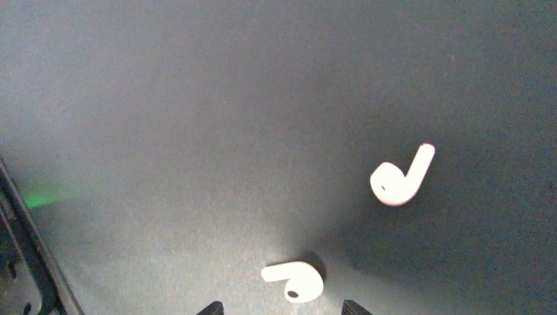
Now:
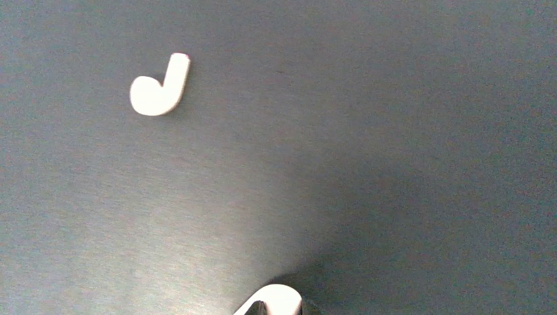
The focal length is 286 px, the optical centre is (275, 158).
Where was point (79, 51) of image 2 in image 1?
[312, 117]
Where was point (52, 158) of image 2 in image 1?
[274, 212]
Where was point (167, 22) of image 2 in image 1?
[412, 105]
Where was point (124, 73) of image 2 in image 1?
[357, 148]
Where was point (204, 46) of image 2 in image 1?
[454, 138]
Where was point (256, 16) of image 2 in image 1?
[528, 115]
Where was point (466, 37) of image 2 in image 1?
out of view
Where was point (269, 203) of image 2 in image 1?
out of view
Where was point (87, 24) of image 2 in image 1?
[324, 92]
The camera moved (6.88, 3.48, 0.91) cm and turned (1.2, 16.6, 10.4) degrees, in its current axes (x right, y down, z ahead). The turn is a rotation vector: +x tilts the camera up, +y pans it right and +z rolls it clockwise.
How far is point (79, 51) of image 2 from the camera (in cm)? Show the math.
Same point in image 1: (312, 117)
Lens distortion: small
Without the rotation = (312, 117) rotated by (-1.2, -16.6, -10.4) degrees = (221, 124)
Disparity in x = 221 − 79 = 142 px
Pixels from centre = 221 − 275 = -54 px
Depth = (focal length × move right − pixels from centre × move ahead) / disparity = (286 × 6.88 − (-54) × 0.91) / 142 = (1967.68 − (-49.14)) / 142 = 2016.82 / 142 = 14.2 cm
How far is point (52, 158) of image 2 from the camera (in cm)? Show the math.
Same point in image 1: (274, 212)
Lens distortion: small
Without the rotation = (274, 212) rotated by (-1.2, -16.6, -10.4) degrees = (200, 228)
Disparity in x = 200 − 52 = 148 px
Pixels from centre = 200 − 275 = -75 px
Depth = (focal length × move right − pixels from centre × move ahead) / disparity = (286 × 6.88 − (-75) × 0.91) / 148 = (1967.68 − (-68.25)) / 148 = 2035.93 / 148 = 13.8 cm
